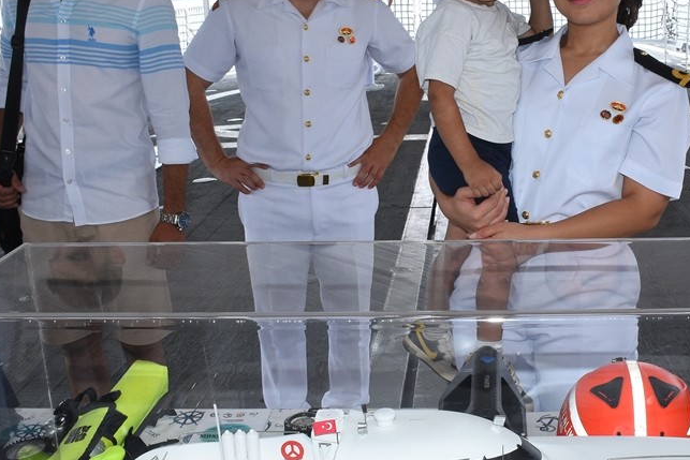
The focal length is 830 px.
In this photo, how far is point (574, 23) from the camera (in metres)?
1.94

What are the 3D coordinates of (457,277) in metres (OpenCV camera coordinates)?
(0.22, 0.09, 1.62)

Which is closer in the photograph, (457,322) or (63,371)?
(457,322)

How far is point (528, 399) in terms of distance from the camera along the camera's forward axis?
159 centimetres

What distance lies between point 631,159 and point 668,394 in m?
0.73

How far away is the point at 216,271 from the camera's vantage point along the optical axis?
175 centimetres

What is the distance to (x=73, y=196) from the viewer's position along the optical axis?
2771 millimetres

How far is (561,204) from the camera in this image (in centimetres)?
203

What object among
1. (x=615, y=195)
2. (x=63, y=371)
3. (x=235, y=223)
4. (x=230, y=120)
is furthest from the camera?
(x=230, y=120)

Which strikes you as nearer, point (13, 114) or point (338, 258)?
point (338, 258)

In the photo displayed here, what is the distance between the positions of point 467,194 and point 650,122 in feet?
1.56

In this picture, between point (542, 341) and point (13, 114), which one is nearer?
point (542, 341)

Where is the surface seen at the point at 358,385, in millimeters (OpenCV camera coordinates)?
(27, 276, 1505)

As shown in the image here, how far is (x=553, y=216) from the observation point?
205 cm

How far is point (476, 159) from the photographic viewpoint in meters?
2.06

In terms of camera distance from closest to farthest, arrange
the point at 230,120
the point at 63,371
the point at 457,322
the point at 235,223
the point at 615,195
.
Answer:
the point at 457,322 < the point at 63,371 < the point at 615,195 < the point at 235,223 < the point at 230,120

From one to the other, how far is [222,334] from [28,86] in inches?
63.2

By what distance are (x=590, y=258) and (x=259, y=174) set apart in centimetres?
159

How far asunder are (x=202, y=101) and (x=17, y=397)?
1718mm

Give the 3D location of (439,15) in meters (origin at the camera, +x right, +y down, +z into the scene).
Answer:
(0.25, -0.56, 2.16)

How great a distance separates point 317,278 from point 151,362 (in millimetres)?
349

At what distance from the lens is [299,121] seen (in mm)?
2984

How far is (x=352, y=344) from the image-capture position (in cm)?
146
